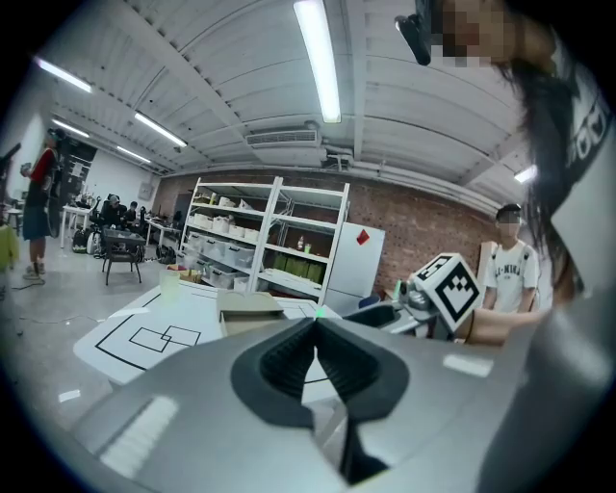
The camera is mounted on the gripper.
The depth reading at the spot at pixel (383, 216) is 2.2 m.
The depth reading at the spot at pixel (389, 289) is 2.1 m.
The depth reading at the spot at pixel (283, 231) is 2.5 m.
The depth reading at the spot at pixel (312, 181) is 2.6 m.
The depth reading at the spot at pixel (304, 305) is 0.8 m.
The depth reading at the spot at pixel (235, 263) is 2.0 m.
